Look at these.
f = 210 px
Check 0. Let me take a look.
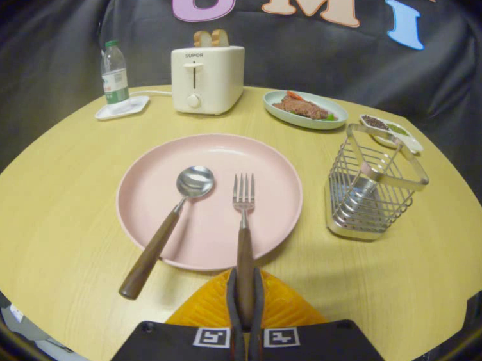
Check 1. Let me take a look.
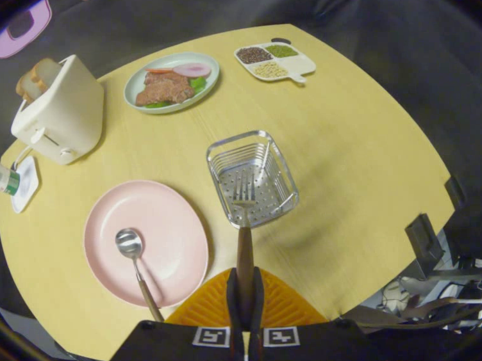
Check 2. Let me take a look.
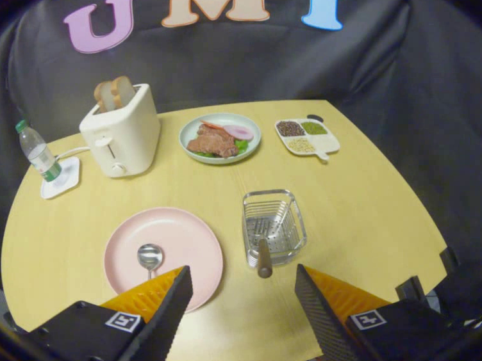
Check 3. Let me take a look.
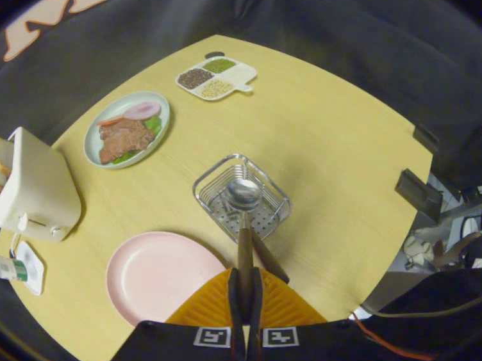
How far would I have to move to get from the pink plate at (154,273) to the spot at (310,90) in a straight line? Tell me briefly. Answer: roughly 20.2 inches
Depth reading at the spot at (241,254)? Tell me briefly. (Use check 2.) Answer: 12.7 inches, roughly.
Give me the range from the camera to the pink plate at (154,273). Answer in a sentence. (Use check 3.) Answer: Its depth is about 10.3 inches.
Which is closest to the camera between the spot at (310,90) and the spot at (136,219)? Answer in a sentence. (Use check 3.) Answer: I'd say the spot at (136,219).
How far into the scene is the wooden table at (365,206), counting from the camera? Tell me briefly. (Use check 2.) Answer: About 15.7 inches.
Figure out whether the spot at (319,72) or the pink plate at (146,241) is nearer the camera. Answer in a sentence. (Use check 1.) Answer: The closer one is the pink plate at (146,241).
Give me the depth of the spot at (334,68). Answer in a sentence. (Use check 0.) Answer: It's roughly 22.7 inches from the lens.
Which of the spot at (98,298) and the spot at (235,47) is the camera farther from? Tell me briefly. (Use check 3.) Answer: the spot at (235,47)
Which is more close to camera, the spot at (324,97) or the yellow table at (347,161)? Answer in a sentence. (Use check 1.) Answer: The yellow table at (347,161) is closer to the camera.
